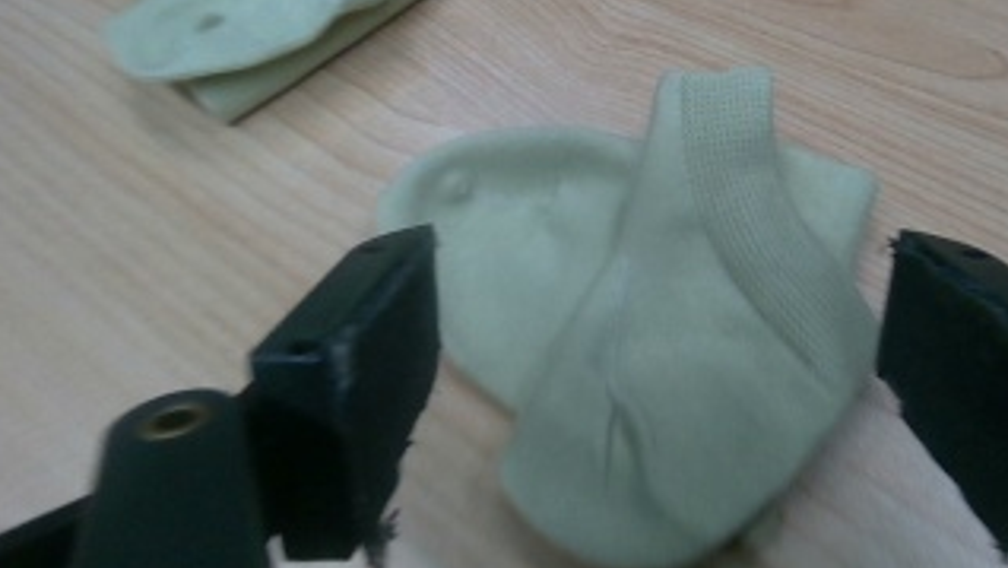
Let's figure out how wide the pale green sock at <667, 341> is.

8.3 centimetres

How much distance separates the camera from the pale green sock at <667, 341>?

12.4 centimetres

